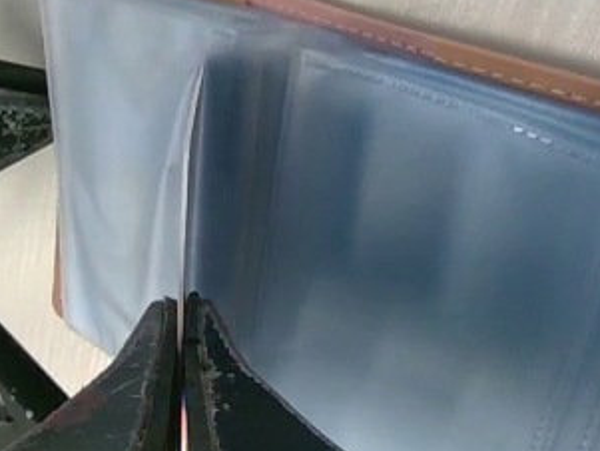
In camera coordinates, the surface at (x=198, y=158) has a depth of 0.15 m.
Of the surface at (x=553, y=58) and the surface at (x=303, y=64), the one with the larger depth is the surface at (x=303, y=64).
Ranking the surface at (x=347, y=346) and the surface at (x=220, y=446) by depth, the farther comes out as the surface at (x=347, y=346).
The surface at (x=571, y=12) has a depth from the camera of 0.11 m.
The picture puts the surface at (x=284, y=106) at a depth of 0.14 m.
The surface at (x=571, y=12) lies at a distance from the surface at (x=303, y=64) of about 0.04 m.
